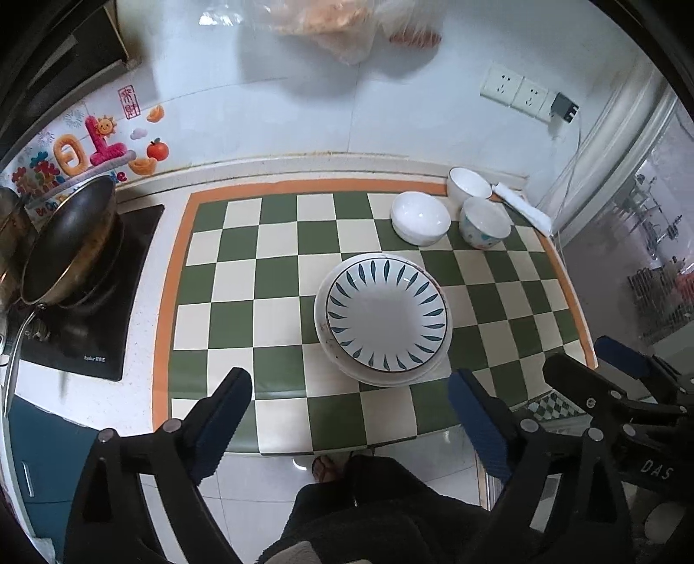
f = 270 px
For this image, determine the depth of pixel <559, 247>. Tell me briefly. Roughly 575 mm from the viewpoint.
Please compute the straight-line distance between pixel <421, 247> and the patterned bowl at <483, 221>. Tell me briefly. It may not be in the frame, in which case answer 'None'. It's about 148 mm.
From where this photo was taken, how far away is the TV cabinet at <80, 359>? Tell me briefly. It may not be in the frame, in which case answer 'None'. None
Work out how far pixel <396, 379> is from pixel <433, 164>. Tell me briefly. It comes to 524 mm.
